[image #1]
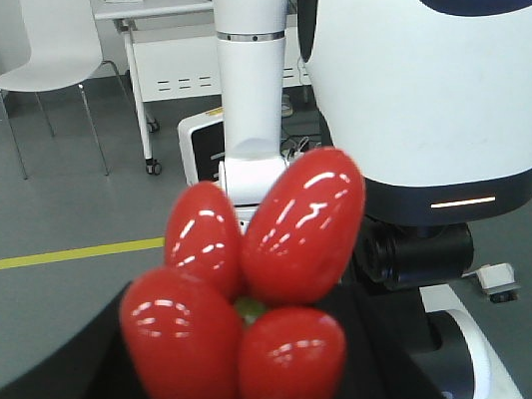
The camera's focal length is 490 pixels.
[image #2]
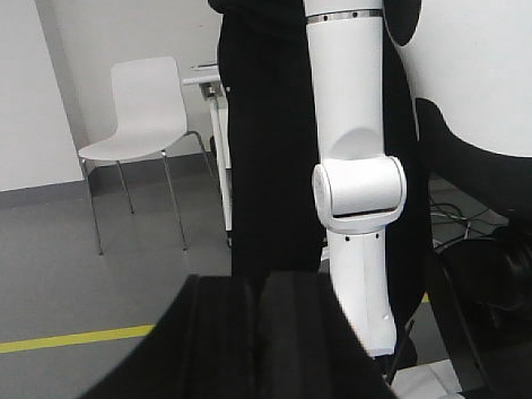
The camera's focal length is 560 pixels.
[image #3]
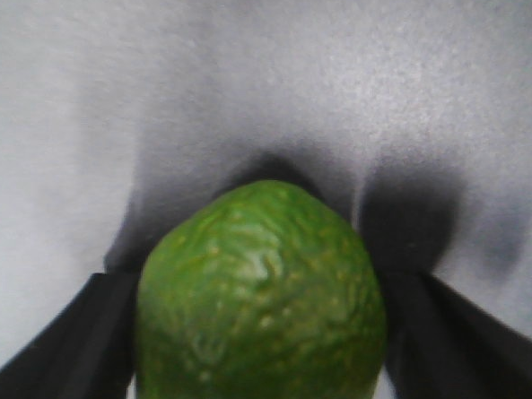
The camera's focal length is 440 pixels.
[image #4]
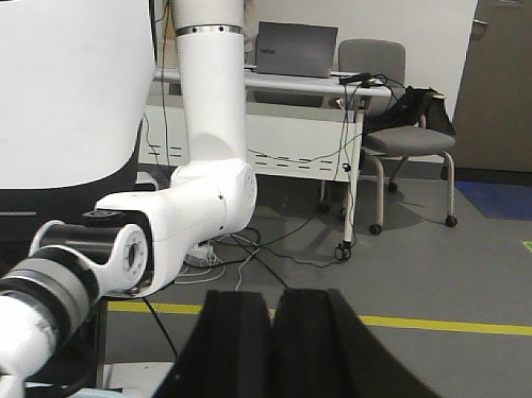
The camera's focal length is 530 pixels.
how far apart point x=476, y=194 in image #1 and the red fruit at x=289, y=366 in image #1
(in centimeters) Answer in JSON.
{"result_cm": 58.1}
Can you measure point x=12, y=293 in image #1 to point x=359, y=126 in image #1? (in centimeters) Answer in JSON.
{"result_cm": 169.5}
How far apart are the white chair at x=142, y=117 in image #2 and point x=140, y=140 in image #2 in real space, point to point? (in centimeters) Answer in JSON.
{"result_cm": 21.4}
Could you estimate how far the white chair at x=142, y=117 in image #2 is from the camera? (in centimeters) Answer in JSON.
{"result_cm": 283.3}
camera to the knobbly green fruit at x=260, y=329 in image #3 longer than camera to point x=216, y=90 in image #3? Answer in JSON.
{"result": false}
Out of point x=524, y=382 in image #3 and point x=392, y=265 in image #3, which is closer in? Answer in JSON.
{"result": "point x=524, y=382 in image #3"}
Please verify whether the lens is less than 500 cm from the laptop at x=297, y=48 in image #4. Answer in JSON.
{"result": true}
